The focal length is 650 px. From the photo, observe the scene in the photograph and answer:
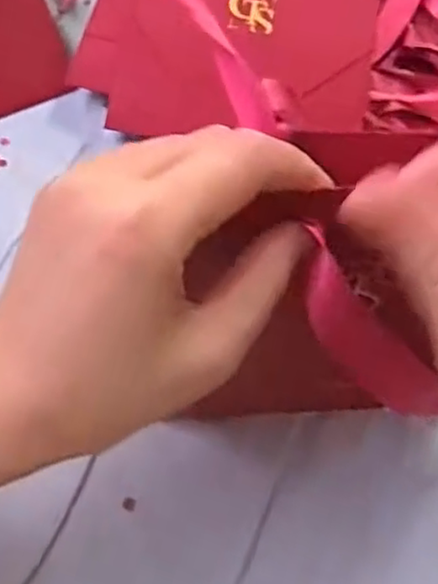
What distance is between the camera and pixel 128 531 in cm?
27.5

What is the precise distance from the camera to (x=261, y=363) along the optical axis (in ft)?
1.003

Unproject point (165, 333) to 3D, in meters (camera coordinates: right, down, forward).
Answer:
(-0.015, 0.010, 0.174)

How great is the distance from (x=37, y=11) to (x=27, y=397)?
0.298 metres

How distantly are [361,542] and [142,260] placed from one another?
0.612 feet

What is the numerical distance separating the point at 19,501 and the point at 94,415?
0.384ft

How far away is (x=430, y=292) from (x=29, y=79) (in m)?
0.304

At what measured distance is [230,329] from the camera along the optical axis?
0.623ft

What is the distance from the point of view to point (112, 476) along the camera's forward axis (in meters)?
0.283

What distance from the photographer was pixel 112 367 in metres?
0.174

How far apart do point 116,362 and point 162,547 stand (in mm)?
132

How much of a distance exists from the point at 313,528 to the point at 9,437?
15.8 centimetres

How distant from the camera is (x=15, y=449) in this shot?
0.596 feet

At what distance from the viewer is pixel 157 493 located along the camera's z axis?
0.283m

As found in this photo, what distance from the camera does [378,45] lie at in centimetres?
43.5

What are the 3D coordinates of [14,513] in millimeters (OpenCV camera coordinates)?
(-85, 90, 270)

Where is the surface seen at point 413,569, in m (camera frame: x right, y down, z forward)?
(0.076, 0.110, 0.293)

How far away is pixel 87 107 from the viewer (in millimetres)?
392
